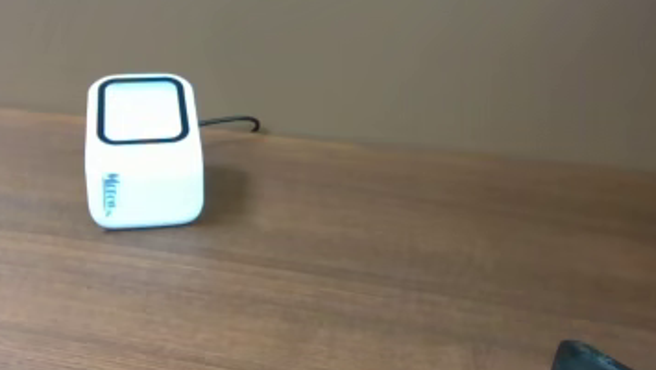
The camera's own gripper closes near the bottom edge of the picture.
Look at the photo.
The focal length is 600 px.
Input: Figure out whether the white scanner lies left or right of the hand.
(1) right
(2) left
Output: (2)
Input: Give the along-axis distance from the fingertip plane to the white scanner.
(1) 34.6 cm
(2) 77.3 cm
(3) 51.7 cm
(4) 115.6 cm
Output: (1)
